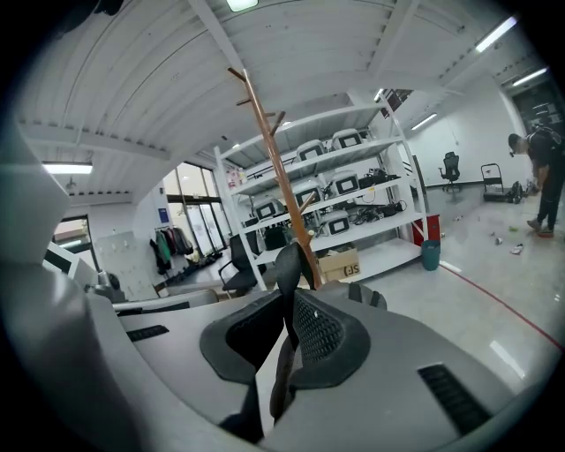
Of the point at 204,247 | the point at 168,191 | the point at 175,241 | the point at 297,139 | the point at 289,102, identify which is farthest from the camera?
the point at 204,247

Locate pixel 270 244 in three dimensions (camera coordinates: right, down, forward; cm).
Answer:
(-21.9, 23.6, 158.6)

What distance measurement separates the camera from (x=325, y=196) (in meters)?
1.444

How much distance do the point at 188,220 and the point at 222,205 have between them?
249.5 centimetres

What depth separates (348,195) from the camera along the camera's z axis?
1153mm

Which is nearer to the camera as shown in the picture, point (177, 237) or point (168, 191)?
point (177, 237)

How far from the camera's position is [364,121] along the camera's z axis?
1.275 metres

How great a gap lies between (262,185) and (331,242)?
3.228ft

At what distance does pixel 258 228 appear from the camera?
1.295m

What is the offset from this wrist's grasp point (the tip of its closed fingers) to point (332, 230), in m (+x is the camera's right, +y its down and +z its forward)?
(0.469, 0.013, 1.265)

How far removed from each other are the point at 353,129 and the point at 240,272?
226.5cm

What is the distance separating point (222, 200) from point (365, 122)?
6.908 m

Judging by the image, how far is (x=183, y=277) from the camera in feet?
9.402

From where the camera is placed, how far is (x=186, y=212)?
4281 mm

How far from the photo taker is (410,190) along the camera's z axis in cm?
136.7

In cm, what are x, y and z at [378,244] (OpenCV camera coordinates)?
(130.1, 28.4, 172.0)

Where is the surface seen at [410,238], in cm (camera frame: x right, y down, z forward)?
(162.6, 19.1, 141.9)

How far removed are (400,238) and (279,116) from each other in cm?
209.3

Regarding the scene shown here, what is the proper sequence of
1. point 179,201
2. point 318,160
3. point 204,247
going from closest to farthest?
point 318,160 < point 179,201 < point 204,247

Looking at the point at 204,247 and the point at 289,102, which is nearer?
the point at 289,102

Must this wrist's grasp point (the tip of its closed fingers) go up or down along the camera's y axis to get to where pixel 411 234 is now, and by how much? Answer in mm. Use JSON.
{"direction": "down", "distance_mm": 76}

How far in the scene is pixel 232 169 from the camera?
1.279 meters

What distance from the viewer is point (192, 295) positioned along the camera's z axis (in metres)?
0.096

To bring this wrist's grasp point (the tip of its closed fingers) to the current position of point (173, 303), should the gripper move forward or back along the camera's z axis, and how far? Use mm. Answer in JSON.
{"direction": "back", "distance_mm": 29}

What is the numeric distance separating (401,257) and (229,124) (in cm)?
298.9

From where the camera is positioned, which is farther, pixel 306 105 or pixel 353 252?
pixel 306 105

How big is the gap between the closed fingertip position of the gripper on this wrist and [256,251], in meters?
1.702
